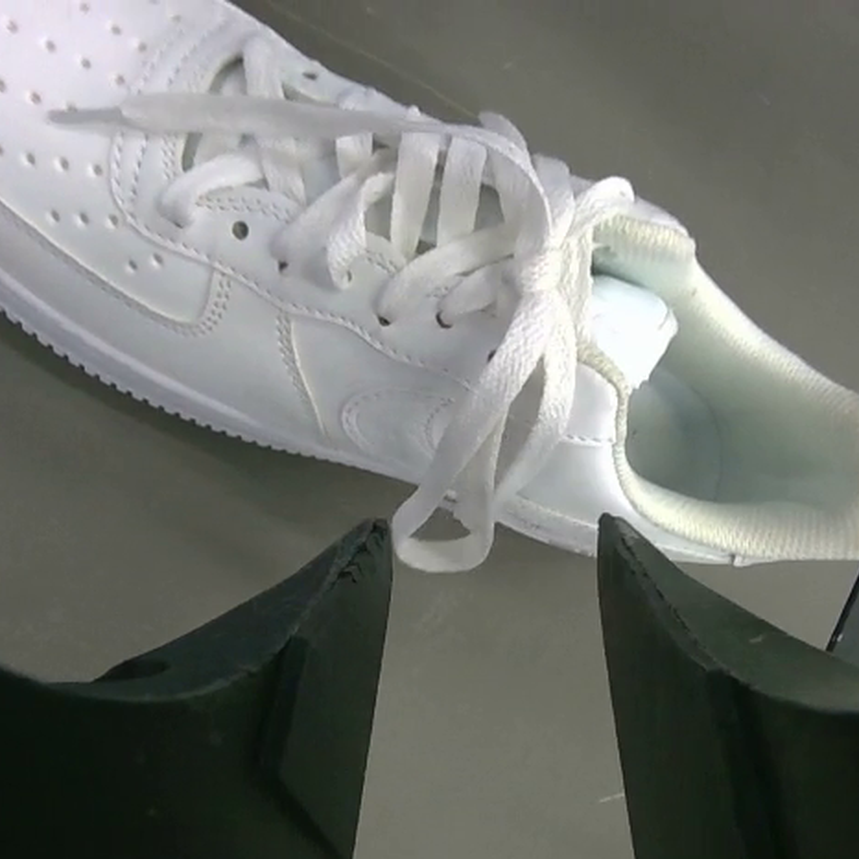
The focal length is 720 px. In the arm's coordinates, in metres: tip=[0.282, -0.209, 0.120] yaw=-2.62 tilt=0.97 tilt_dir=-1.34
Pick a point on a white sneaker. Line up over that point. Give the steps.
White sneaker: at (316, 268)
Going straight down, the gripper lands at: (459, 529)
Gap right in the picture ≈ -0.033 m
Gap up in the picture ≈ 0.058 m
Picture right, in the arm's axes = (cos(yaw), sin(yaw)) = (cos(-2.62), sin(-2.62)) = (-0.867, -0.498)
Picture up, in the arm's axes = (-sin(yaw), cos(yaw)) = (0.498, -0.867)
Move = gap right · picture right + gap up · picture up = -0.033 · (-0.867, -0.498) + 0.058 · (0.498, -0.867) = (0.057, -0.034) m
Target = tip + move = (0.282, -0.209) + (0.057, -0.034) = (0.339, -0.243) m
Length of the move = √(0.057² + (-0.034)²) = 0.066 m
Lined up to begin with (within 0.02 m)? 0.066 ≥ 0.02, so no
